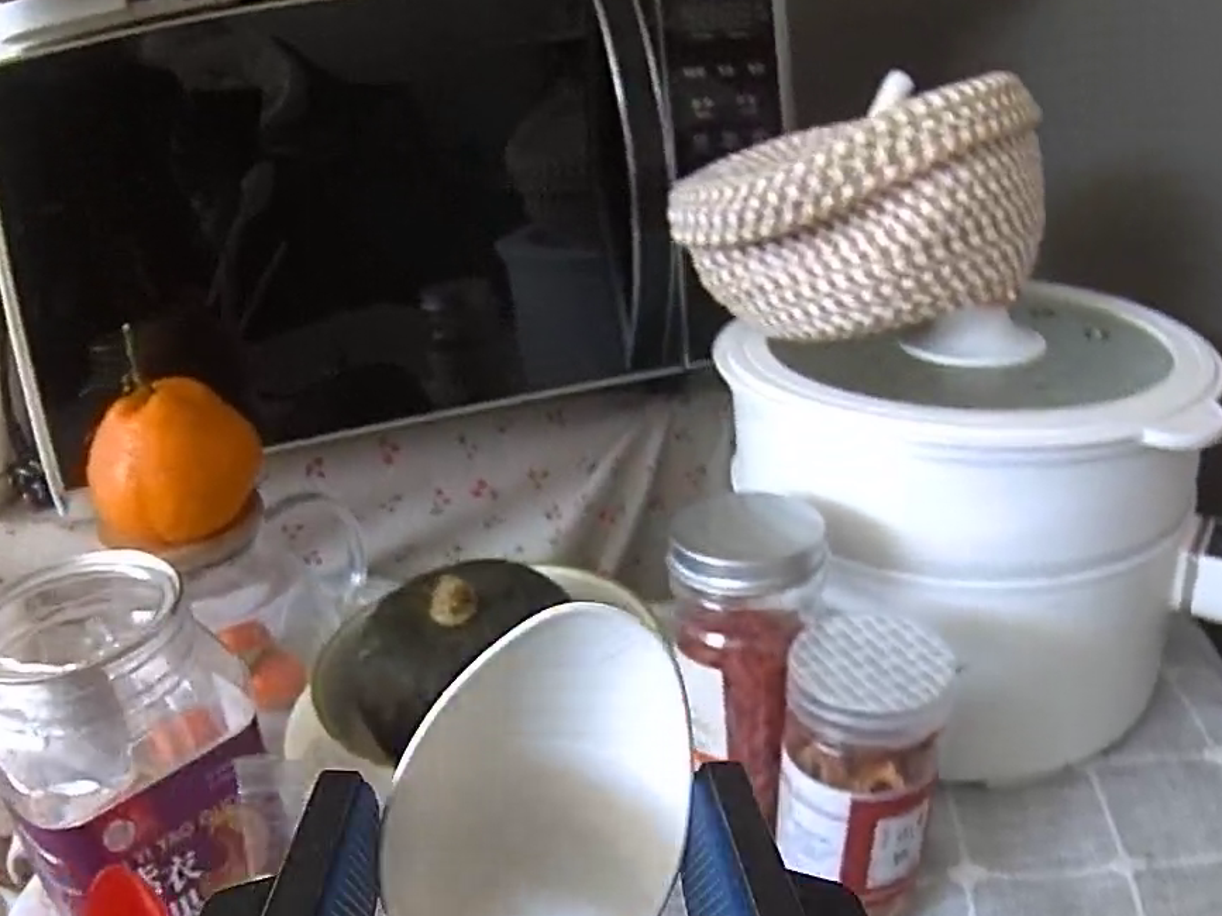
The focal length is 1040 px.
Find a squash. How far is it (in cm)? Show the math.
Position in the image: (437, 623)
Endpoints: (359, 708), (513, 562)
Size in the image = sqrt((513 - 359)^2 + (708 - 562)^2) = 212 px
Actual size: about 8.9 cm
Depth = focal length * actual size / size in the image = 1040 * 8.9 / 212 = 43.7 cm
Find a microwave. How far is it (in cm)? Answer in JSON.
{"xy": [351, 197], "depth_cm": 53.4}
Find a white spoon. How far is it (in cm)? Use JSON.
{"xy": [539, 801], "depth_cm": 12.6}
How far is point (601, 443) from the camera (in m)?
0.675
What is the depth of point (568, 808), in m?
0.126
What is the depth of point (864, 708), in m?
0.319
